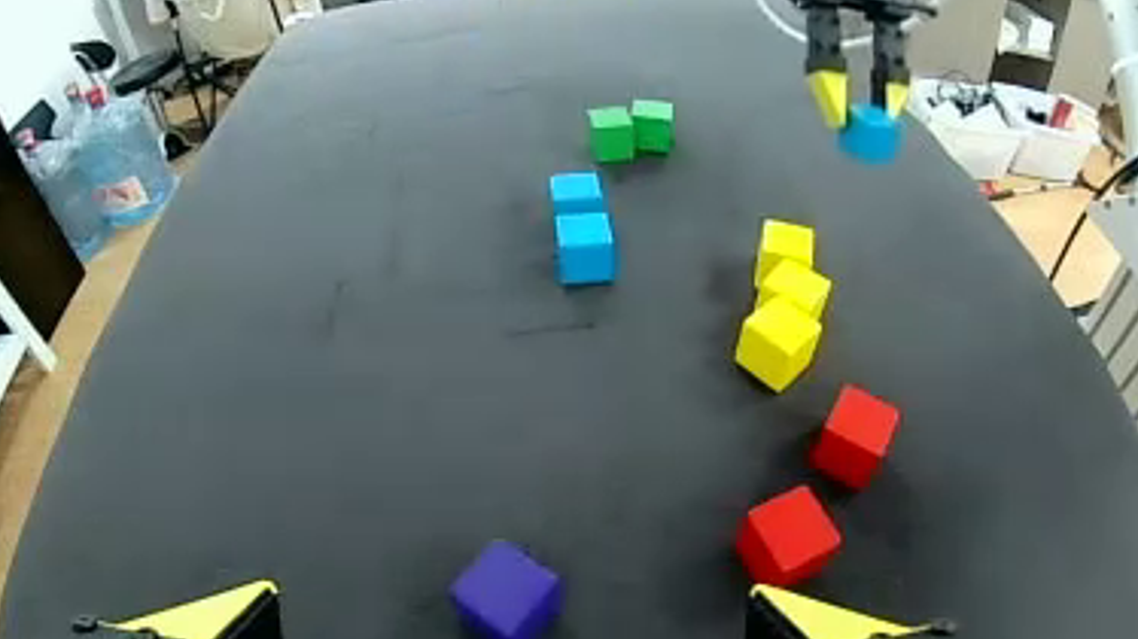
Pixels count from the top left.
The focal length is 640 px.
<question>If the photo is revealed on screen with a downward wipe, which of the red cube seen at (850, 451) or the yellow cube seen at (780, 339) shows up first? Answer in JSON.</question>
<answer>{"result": "the yellow cube"}</answer>
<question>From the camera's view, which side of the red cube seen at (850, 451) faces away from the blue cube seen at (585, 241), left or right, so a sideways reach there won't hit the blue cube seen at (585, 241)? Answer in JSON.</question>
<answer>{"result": "right"}</answer>
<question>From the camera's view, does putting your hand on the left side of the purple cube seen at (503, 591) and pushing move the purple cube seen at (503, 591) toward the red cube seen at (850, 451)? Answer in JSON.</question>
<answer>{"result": "yes"}</answer>
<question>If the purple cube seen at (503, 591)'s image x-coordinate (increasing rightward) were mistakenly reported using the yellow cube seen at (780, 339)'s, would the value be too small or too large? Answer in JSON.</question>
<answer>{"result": "too large"}</answer>
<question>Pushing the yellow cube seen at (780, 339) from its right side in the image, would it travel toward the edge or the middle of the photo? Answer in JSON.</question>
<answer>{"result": "the middle"}</answer>
